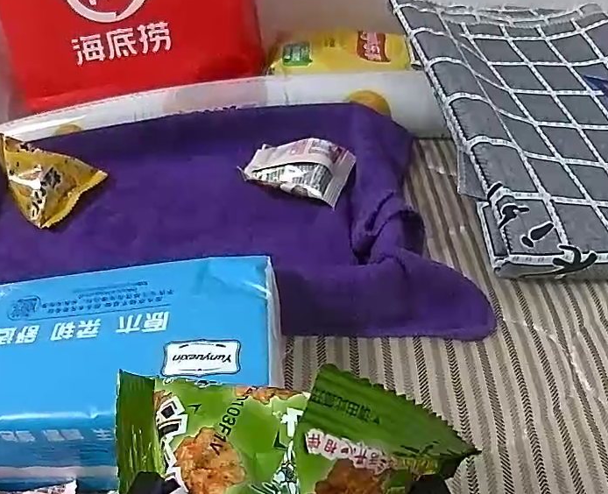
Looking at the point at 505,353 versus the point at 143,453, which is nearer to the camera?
the point at 143,453

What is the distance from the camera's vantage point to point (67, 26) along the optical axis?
43.1cm

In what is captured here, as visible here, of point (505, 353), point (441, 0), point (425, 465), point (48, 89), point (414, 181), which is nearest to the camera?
point (425, 465)

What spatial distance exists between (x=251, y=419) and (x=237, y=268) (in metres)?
0.13

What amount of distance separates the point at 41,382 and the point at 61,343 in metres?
0.02

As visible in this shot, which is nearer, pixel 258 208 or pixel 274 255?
pixel 274 255

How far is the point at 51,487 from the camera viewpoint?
194 millimetres

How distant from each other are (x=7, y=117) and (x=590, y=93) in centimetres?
54.8

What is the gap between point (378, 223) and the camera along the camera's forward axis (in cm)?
28.2

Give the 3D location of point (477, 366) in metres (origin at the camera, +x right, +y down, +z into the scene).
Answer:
(0.085, 0.056, 0.247)

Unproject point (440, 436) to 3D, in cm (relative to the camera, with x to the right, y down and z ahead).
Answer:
(2.8, 3.7, 10.1)

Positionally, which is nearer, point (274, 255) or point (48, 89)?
point (274, 255)

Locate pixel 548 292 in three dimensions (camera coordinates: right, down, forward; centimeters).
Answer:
(13.9, 2.1, 28.5)

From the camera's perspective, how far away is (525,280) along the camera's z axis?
0.966ft

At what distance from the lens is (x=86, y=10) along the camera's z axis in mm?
423

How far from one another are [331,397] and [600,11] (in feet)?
1.71

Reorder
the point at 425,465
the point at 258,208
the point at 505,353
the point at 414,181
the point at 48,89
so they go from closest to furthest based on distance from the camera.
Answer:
1. the point at 425,465
2. the point at 505,353
3. the point at 258,208
4. the point at 414,181
5. the point at 48,89

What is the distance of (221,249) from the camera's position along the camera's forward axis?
1.069 feet

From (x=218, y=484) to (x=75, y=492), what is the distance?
0.458 ft

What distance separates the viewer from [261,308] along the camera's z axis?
20.5cm

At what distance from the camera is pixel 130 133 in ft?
1.38

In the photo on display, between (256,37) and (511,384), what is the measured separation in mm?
394

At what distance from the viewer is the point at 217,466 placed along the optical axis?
0.09 metres
